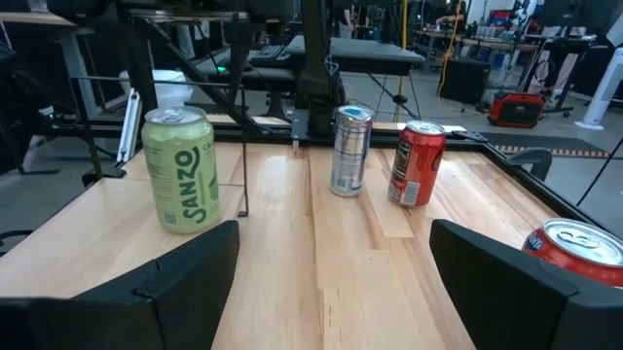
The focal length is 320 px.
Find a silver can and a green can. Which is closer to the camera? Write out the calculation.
Silver can: at (353, 116), depth ≈ 45.2 cm
Green can: at (178, 130), depth ≈ 28.2 cm
Comparison: 28.2 < 45.2
Answer: green can
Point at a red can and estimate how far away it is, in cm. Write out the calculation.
Position in the image: (422, 137)
Edges: (408, 206), (426, 121)
Apparent size = sqrt((426 - 408)^2 + (206 - 121)^2) = 87 px
Real size ≈ 12.8 cm
Distance = focal length * real size / apparent size = 320 * 12.8 / 87 = 47.1 cm
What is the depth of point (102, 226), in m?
0.340
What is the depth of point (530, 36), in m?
3.851
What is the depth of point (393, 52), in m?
1.104
